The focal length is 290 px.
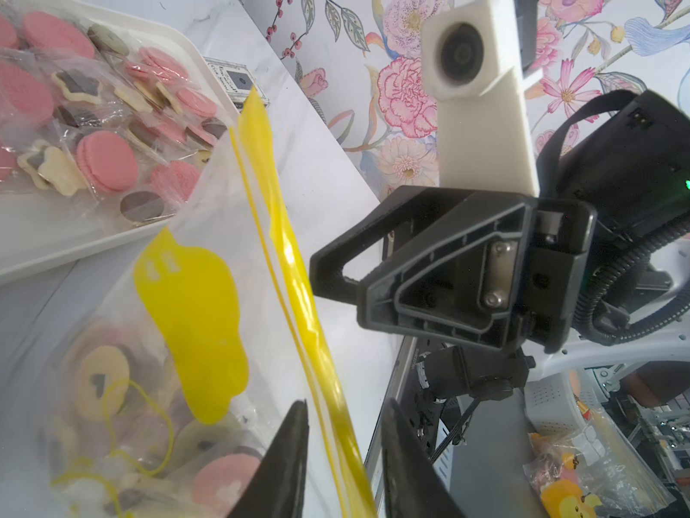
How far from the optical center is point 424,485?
6.2 cm

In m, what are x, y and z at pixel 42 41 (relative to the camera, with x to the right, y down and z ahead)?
(-0.234, -0.158, 0.222)

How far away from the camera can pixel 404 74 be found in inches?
22.55

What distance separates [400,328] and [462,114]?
0.303 feet

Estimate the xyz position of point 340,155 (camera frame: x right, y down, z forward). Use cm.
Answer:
(-0.8, -19.6, 58.4)

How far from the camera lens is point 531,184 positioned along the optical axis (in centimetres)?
12.2

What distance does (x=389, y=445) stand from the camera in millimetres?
76

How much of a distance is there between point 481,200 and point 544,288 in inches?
1.80

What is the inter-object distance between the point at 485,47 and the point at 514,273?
0.273 ft

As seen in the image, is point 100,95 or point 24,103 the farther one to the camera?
point 100,95

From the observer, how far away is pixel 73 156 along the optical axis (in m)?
0.20

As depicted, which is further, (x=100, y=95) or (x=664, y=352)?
(x=664, y=352)

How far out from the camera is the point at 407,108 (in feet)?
1.96

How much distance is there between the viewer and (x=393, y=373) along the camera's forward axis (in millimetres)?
415

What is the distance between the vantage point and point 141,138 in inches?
9.78

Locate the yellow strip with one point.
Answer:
(290,270)

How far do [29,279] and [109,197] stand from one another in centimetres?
7.2

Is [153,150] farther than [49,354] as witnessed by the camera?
Yes
